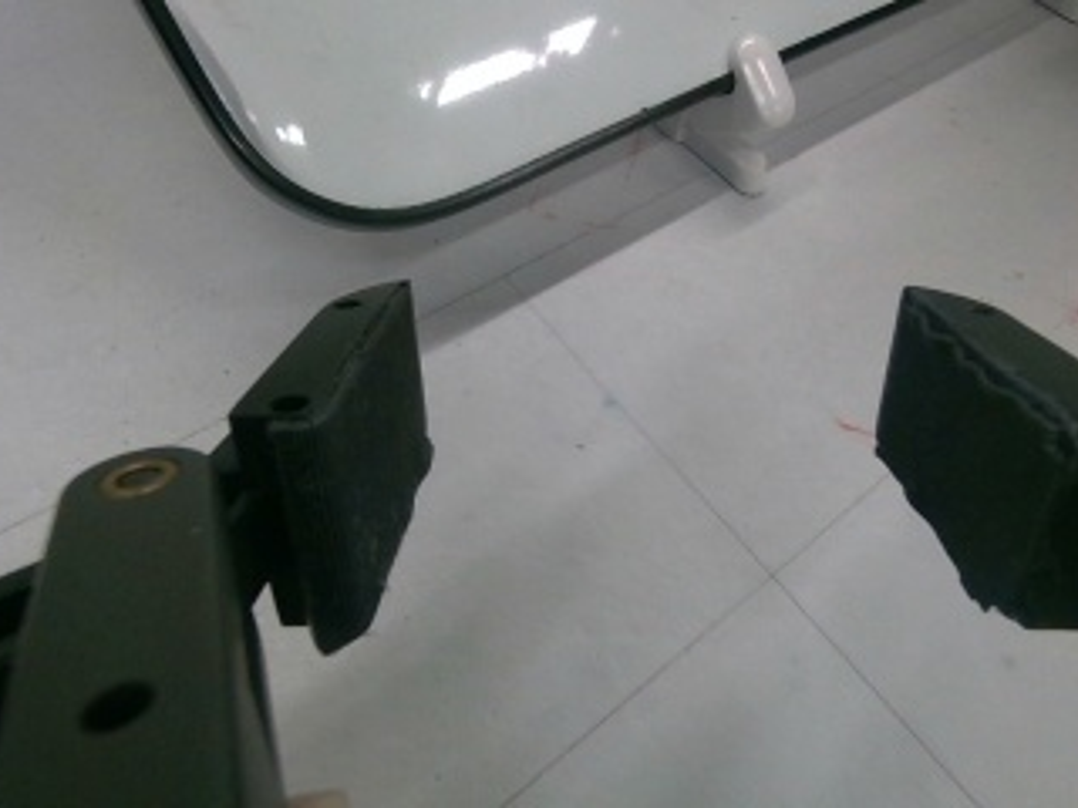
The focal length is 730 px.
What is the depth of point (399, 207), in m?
0.141
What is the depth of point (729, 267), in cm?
18.6
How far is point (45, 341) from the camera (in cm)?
15.4
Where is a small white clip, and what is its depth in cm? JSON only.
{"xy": [715, 126], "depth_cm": 19.1}
